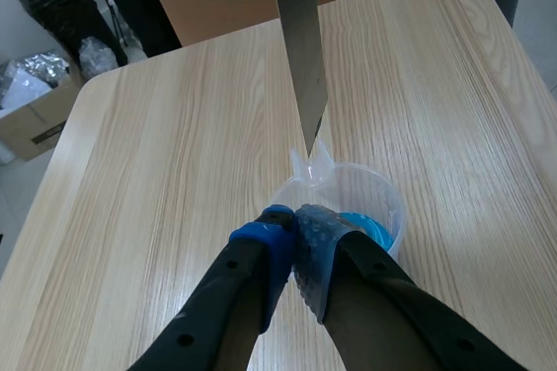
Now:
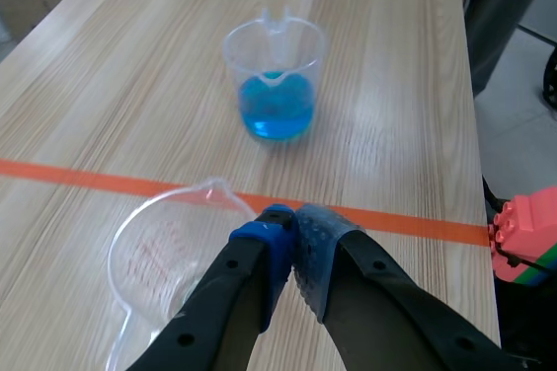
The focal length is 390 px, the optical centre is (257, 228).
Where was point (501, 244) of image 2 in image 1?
out of view
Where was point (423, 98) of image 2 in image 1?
[524, 183]
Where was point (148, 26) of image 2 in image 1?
[148, 166]
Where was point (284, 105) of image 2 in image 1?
hidden
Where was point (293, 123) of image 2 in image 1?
hidden
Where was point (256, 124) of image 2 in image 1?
hidden
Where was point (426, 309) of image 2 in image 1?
on the gripper
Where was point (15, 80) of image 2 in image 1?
[26, 286]
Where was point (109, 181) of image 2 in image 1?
out of view
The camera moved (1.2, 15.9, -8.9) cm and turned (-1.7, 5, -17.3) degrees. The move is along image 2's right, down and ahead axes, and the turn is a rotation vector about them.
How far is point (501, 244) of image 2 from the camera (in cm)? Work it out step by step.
Match in image 1: out of view, so can't triangulate
Estimated depth ≈ 30.1 cm
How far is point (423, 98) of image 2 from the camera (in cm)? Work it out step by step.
Match in image 1: (524, 183)
Lens distortion: small
Corrected for the turn = (524, 183) rotated by (1.7, -5, 17.3) degrees = (480, 246)
Disparity in y = 246 - 98 = 148 px
Pixels from centre = 246 - 228 = 18 px
Depth = (focal length · move down - pixels from centre · move ahead) / disparity = (390 · 15.9 - 18 · (-8.9)) / 148 = (6201 - (-160.2)) / 148 = 6361.2 / 148 = 43.0 cm
